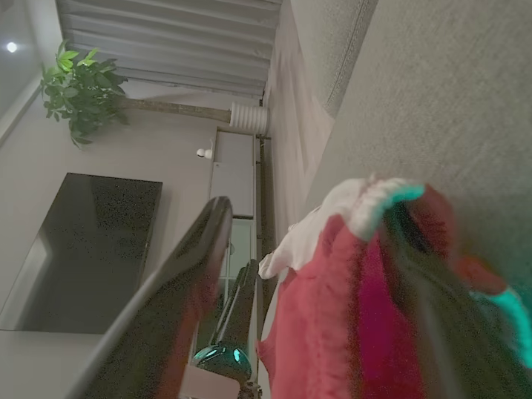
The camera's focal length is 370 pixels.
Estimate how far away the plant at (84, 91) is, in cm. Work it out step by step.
Physical size ~ 72.8 cm
Opposite edges: (55, 120), (114, 63)
Apparent size = sqrt((114 - 55)**2 + (120 - 63)**2) = 82 px
Distance = focal length * physical size / apparent size = 370 * 72.8 / 82 = 328.5 cm
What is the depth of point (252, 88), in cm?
414.4
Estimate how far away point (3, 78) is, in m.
3.175
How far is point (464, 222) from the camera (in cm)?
12.1
